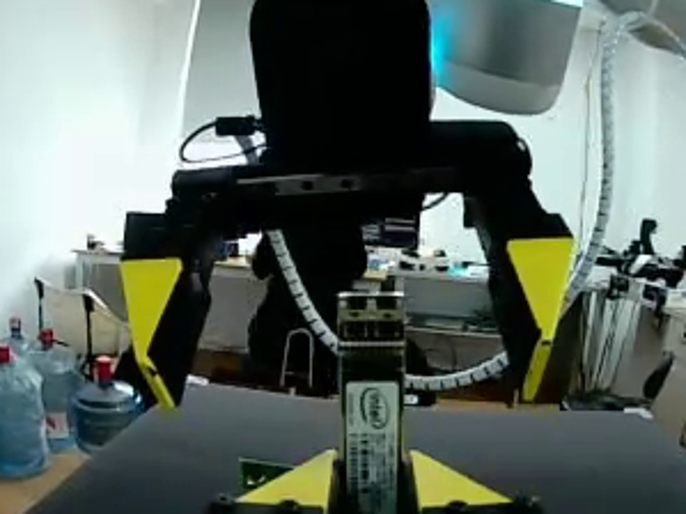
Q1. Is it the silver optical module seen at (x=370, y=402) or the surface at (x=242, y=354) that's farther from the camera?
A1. the surface at (x=242, y=354)

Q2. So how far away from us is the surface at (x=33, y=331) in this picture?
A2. 2.15 metres

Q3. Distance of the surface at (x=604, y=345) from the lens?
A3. 2.24 metres

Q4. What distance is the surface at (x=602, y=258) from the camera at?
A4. 2.20 metres

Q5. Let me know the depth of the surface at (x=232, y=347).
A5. 3.18 metres

